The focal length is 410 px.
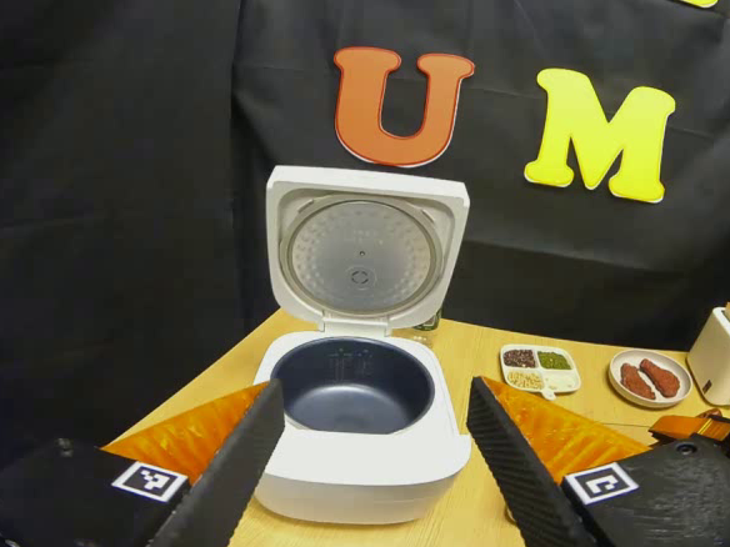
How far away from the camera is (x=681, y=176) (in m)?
0.648

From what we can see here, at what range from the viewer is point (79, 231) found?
0.580 metres

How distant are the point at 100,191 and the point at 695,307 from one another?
4.263ft

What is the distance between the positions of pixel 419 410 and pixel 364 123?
26.25 inches

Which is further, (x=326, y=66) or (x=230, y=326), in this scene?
(x=230, y=326)

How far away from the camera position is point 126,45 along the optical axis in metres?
0.519

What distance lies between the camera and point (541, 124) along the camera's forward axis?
2.324ft

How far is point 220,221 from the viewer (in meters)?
0.889

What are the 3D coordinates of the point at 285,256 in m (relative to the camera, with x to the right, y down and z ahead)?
(-0.092, -0.021, 0.457)

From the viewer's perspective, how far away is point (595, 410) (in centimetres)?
54.3

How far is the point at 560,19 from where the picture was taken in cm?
59.4

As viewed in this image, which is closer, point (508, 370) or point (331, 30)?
point (508, 370)

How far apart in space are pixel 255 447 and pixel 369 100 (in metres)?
0.827

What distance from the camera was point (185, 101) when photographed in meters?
0.696

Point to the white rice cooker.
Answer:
[370,457]

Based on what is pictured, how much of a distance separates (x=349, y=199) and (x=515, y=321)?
0.637 meters

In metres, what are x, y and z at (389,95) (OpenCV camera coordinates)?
(0.049, -0.431, 0.774)

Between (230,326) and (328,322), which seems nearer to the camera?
(328,322)
